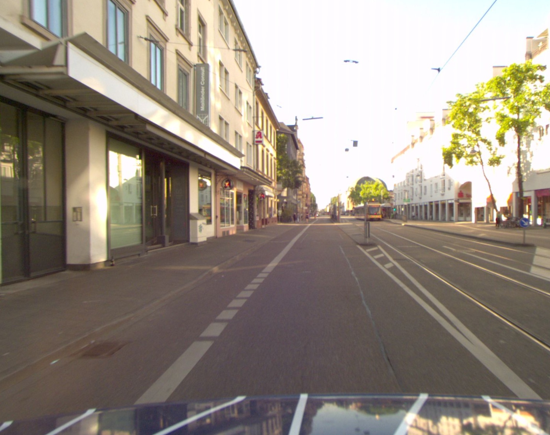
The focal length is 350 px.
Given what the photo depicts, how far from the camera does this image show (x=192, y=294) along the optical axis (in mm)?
8020

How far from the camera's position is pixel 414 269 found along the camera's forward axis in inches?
551

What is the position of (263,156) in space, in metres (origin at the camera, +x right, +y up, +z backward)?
(-0.90, 5.72, -33.49)

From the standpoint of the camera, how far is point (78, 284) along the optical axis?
8.17 metres

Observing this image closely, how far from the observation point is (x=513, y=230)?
35.1 meters

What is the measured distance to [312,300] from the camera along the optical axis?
891cm

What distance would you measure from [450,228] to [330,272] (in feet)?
184

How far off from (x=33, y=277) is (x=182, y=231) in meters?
6.47

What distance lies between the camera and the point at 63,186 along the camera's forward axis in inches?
348

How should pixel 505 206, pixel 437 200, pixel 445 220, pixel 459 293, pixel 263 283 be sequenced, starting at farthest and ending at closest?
pixel 437 200, pixel 445 220, pixel 505 206, pixel 459 293, pixel 263 283

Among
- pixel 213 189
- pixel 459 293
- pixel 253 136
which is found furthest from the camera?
pixel 253 136

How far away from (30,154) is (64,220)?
1.76 m

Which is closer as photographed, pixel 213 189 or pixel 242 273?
pixel 242 273

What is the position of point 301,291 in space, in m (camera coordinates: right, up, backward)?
(0.82, -2.09, -10.06)

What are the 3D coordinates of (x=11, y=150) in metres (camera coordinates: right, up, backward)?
(-5.18, 1.34, -7.54)

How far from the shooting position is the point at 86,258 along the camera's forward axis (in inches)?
346

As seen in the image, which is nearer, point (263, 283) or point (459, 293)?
point (263, 283)

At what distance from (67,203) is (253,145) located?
2078 centimetres

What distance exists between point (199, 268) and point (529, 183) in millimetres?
35126

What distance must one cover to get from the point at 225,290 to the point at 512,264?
13.2 m

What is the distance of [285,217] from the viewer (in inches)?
2199

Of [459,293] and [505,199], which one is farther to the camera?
[505,199]

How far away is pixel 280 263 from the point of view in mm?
11902
